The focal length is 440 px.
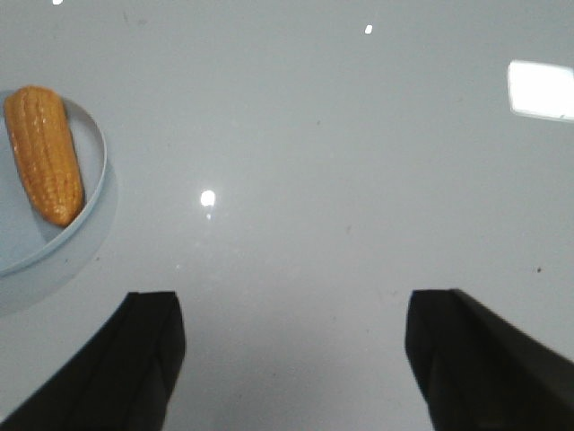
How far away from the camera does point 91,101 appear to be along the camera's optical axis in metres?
0.435

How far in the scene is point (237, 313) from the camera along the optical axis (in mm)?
331

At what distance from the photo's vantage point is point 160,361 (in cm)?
9.1

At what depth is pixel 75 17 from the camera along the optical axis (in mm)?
496

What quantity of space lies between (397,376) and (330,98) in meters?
0.264

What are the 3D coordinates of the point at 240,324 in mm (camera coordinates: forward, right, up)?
(327, -32, -88)

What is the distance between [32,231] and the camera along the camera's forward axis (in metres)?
0.360

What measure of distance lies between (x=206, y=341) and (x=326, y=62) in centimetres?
30.8

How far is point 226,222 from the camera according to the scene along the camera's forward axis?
36.9cm

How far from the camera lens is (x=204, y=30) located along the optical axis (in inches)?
19.32

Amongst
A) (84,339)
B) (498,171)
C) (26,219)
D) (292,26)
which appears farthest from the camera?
(292,26)

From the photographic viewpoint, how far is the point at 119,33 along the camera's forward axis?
484 mm

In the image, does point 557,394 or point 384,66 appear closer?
point 557,394

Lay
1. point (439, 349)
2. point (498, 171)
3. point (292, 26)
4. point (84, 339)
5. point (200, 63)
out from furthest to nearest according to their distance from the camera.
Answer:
point (292, 26), point (200, 63), point (498, 171), point (84, 339), point (439, 349)

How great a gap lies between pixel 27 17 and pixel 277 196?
36.2 cm

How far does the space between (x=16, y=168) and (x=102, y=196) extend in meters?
0.066

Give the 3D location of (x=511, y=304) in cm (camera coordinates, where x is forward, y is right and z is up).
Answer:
(33.9, 17.3, -7.6)

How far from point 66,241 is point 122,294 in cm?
6.9

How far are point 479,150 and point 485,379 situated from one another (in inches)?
14.67

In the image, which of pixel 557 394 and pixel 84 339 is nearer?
pixel 557 394

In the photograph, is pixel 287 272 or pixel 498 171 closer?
pixel 287 272

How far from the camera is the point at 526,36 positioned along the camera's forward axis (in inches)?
19.62

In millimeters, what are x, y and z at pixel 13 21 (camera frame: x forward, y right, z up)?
(491, -299, 202)
